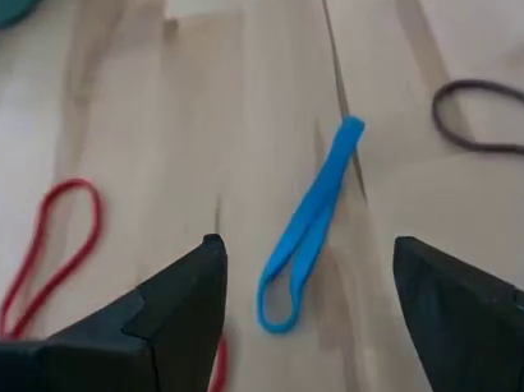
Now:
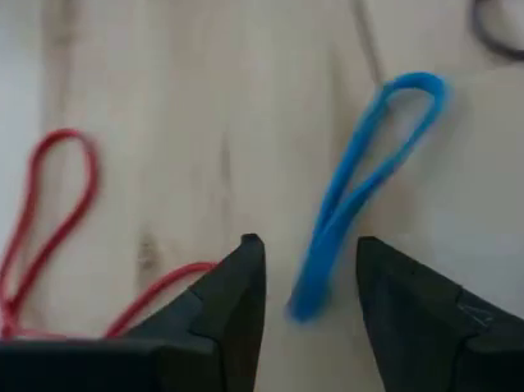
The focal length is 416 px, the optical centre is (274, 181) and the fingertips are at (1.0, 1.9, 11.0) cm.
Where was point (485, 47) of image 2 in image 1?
[443, 138]
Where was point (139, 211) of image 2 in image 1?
[138, 255]
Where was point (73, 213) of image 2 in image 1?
[77, 255]
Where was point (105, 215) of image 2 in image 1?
[106, 258]
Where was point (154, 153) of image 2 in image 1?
[155, 205]
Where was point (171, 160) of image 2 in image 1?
[170, 211]
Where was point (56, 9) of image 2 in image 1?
[77, 72]
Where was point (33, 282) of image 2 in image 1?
[30, 321]
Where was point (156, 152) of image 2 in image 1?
[157, 204]
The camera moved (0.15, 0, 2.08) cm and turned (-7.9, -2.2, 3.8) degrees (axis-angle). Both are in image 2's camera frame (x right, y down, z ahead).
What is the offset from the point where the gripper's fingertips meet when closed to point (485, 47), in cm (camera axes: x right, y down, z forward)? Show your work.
In image 1: (443, 138)
Lens distortion: small
Without the rotation = (443, 138) rotated by (7.9, 2.2, -3.8) degrees = (461, 65)
Shift in x = 461 - 485 = -24 px
Pixels from centre = 461 - 274 = 187 px
Depth = (focal length × move right - pixels from centre × move ahead) / shift = (416 × 0.15 - 187 × 2.08) / (-24) = (62.4 - 388.96) / (-24) = -326.56 / (-24) = 13.6 cm
Right of the camera = (x - centre x) × depth / focal length = (485 - 274) × 13.6 / 416 = 6.9 cm
Down from the camera = (y - centre y) × depth / focal length = (47 - 181) × 13.6 / 416 = -4.4 cm
Offset = (right, down, depth) - fingertips = (6.9, -4.4, 13.6) - (1.0, 1.9, 11.0) = (5.9, -6.3, 2.6) cm
If I closed now, would that point be between the fingertips? no
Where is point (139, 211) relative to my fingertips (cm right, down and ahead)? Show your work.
In image 1: (138, 255)
Lens distortion: small
Without the rotation = (138, 255) rotated by (7.9, 2.2, -3.8) degrees = (161, 204)
Shift in x = 161 - 139 = 22 px
Pixels from centre = 161 - 274 = -113 px
Depth = (focal length × move right - pixels from centre × move ahead) / shift = (416 × 0.15 - (-113) × 2.08) / 22 = (62.4 - (-235.04)) / 22 = 297.44 / 22 = 13.5 cm
Right of the camera = (x - centre x) × depth / focal length = (139 - 274) × 13.5 / 416 = -4.4 cm
Down from the camera = (y - centre y) × depth / focal length = (211 - 181) × 13.5 / 416 = 1.0 cm
Offset = (right, down, depth) - fingertips = (-4.4, 1.0, 13.5) - (1.0, 1.9, 11.0) = (-5.4, -0.9, 2.5) cm
If I closed now, would that point be between the fingertips? no
